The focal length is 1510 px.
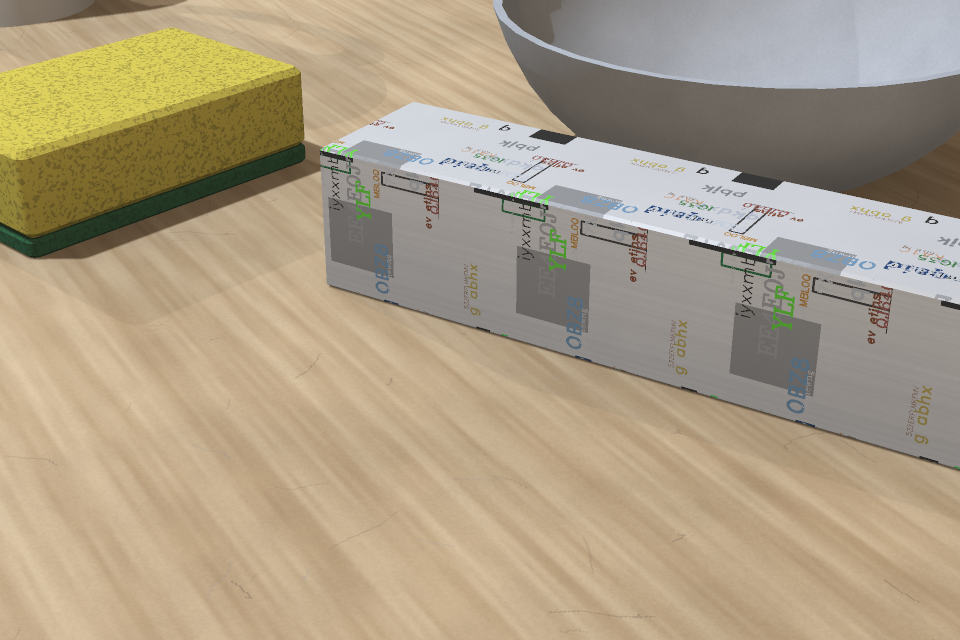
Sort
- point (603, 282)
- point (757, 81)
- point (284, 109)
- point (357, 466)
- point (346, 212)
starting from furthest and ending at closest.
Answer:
point (757, 81)
point (284, 109)
point (346, 212)
point (603, 282)
point (357, 466)

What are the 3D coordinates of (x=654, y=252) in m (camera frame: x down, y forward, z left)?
(-0.016, 0.367, -0.042)

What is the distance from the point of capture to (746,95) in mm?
421

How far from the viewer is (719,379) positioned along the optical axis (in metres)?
0.371

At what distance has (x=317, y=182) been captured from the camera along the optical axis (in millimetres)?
500

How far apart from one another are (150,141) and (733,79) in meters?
0.220

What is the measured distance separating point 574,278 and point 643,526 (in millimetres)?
79

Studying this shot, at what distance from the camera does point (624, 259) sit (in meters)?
0.372

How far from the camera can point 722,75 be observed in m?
0.561

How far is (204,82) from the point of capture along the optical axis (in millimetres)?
487

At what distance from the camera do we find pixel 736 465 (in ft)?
1.143

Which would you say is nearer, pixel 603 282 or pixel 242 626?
pixel 242 626

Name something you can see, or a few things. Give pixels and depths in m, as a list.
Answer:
- bowl (752, 50): 0.564 m

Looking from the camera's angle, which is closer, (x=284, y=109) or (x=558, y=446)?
(x=558, y=446)

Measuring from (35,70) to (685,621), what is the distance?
308mm

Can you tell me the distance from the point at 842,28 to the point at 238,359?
0.919 ft

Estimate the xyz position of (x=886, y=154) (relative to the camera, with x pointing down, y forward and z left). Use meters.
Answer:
(-0.049, 0.447, -0.120)

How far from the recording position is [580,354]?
39.1 centimetres
